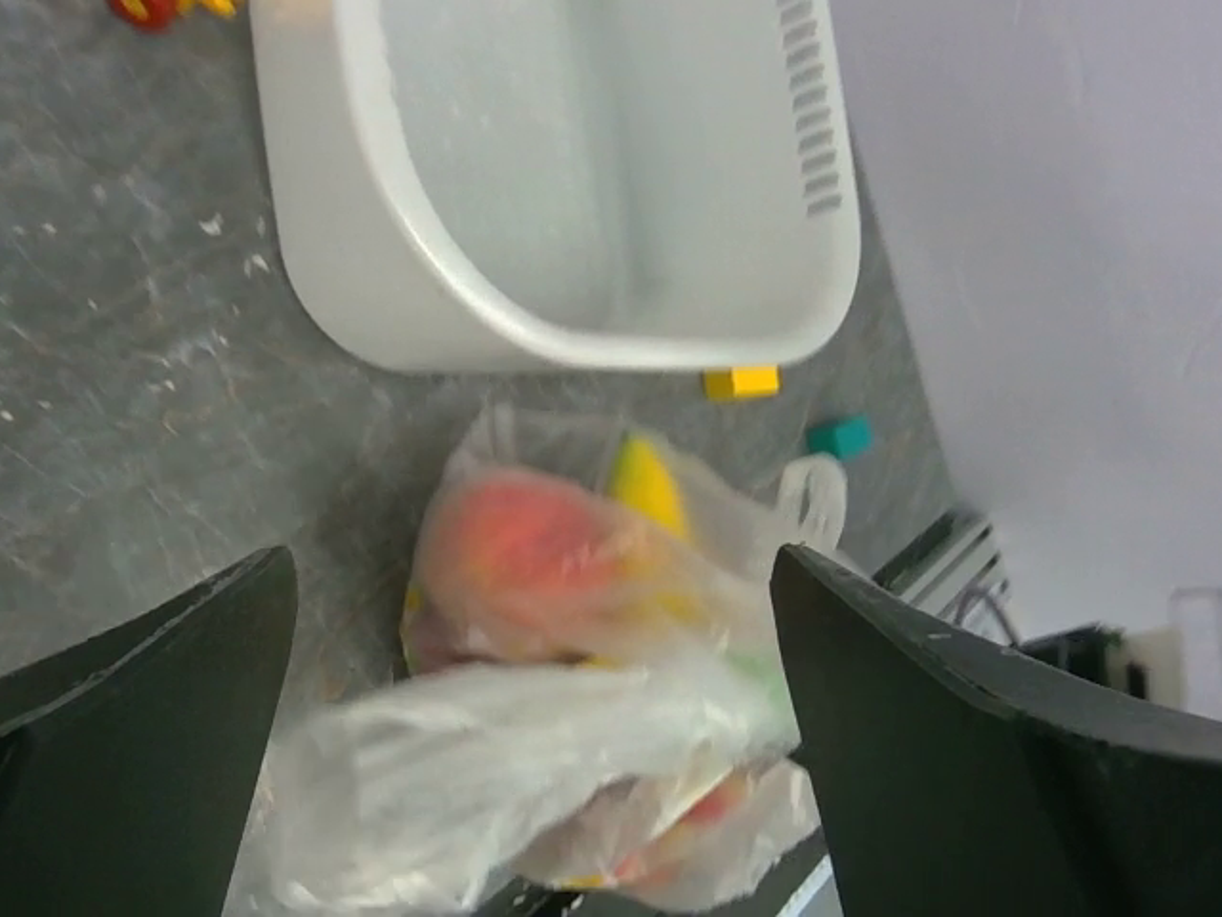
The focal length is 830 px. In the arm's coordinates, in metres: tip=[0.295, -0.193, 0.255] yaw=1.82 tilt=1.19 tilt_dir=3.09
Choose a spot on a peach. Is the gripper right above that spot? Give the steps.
Peach: at (533, 554)
Going straight down, the gripper lands at: (177, 605)
Error right in the picture: about 0.099 m
Error up in the picture: about 0.018 m
Picture right, in the arm's axes = (cos(yaw), sin(yaw)) = (cos(1.82), sin(1.82)) = (-0.247, 0.969)
Picture up, in the arm's axes = (-sin(yaw), cos(yaw)) = (-0.969, -0.247)
Move = error right * picture right + error up * picture up = 0.099 * (-0.247, 0.969) + 0.018 * (-0.969, -0.247) = (-0.042, 0.091) m
Goal = tip + move = (0.295, -0.193) + (-0.042, 0.091) = (0.253, -0.102) m
Length of the move = sqrt((-0.042)^2 + 0.091^2) = 0.100 m
Lined up (within 0.02 m)? 0.100 >= 0.02, so no
